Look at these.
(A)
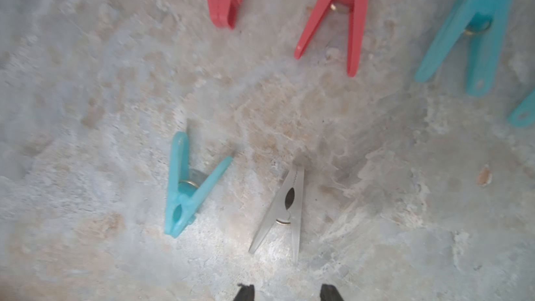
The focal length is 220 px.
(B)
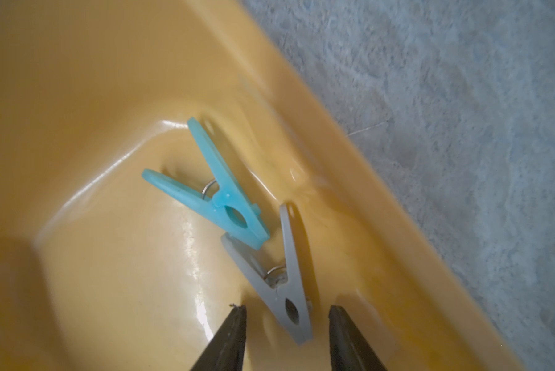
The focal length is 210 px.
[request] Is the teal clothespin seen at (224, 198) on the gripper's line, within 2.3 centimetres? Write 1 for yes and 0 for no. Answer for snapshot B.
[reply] 0
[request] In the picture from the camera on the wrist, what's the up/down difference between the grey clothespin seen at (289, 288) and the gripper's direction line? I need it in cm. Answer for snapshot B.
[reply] Seen from the wrist camera, the grey clothespin seen at (289, 288) sits off the gripper axis vertically, at 1.3 centimetres up.
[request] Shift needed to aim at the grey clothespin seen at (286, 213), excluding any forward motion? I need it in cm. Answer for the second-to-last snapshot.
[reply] The in-plane displacement between the gripper axis and the grey clothespin seen at (286, 213) amounts to 0.2 centimetres left and 0.6 centimetres up.
